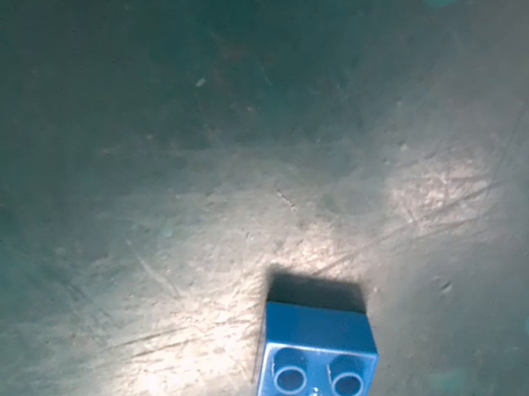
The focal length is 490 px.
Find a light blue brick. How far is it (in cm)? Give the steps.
Position in the image: (319, 343)
Endpoints: (261, 369), (370, 382)
Size in pixels = √((370 − 261)² + (382 − 369)²) = 110 px
True size ≈ 3.1 cm
Depth = focal length × true size / size in pixels = 490 × 3.1 / 110 = 13.8 cm
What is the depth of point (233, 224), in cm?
14.6
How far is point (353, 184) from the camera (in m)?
0.144
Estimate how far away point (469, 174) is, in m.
0.145
